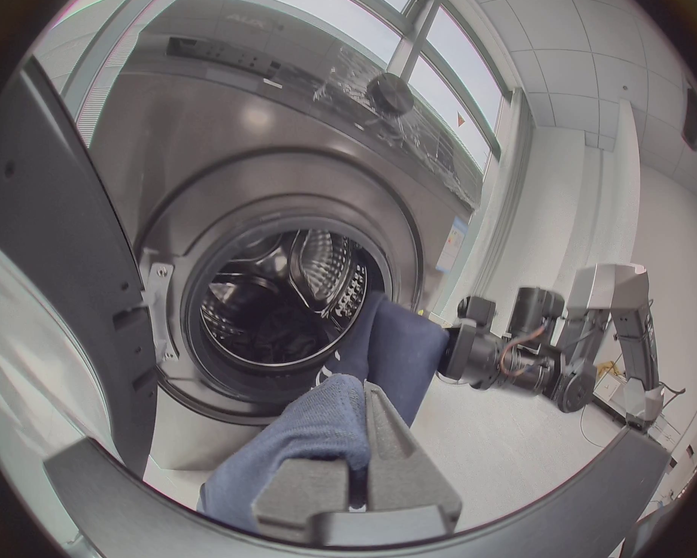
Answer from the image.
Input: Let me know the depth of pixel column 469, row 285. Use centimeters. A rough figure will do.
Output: Its depth is about 171 cm.
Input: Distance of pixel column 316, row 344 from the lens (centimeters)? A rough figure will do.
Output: It's about 43 cm away.
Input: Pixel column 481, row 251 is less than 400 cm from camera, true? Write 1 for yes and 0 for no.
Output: 1
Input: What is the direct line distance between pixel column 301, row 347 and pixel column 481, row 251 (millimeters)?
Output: About 1896 mm, straight-line.
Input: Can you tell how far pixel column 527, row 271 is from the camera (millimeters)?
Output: Estimated at 1737 mm.
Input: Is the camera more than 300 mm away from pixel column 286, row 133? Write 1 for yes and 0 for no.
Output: 0
